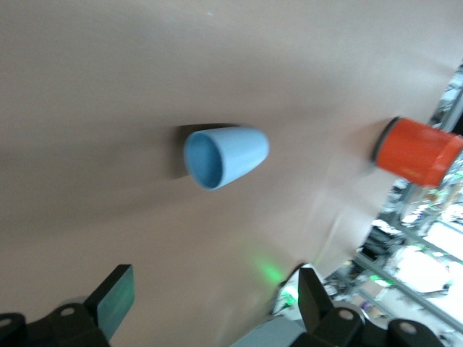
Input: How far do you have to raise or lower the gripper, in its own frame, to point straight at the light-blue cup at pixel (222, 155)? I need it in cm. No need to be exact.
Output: It's 7 cm up in the gripper's frame.
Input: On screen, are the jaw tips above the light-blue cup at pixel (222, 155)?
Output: No.
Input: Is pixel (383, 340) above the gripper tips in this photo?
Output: No.
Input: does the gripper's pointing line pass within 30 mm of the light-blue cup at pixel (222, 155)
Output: No.
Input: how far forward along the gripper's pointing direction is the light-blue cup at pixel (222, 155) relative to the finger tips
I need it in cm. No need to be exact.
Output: Looks like 18 cm.
